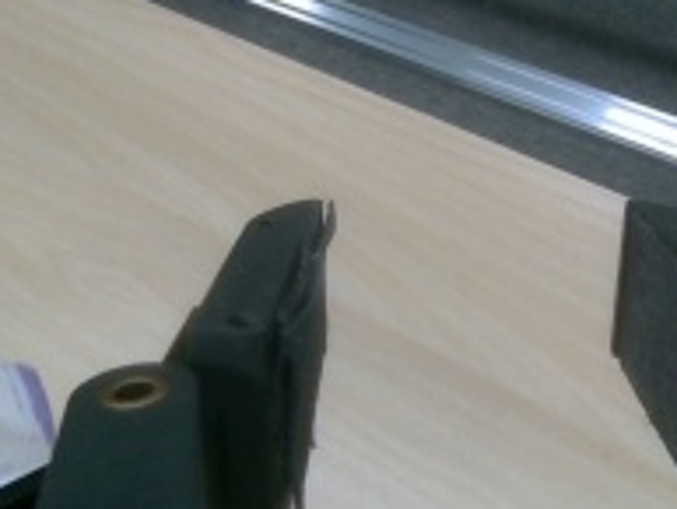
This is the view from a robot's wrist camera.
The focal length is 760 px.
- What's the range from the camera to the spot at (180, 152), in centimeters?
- The depth of the spot at (180, 152) is 41.1cm.
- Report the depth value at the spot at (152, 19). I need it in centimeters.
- In camera coordinates, the spot at (152, 19) has a depth of 47.0cm.
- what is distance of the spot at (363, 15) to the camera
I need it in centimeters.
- The distance between the lens and the spot at (363, 15) is 134.9cm.
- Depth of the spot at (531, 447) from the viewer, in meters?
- In this image, the depth of the spot at (531, 447) is roughly 0.308m.
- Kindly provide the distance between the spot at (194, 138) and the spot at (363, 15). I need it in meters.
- Measured in 3D, the distance from the spot at (194, 138) to the spot at (363, 15) is 1.011m.
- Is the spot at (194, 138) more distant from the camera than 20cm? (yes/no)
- Yes.
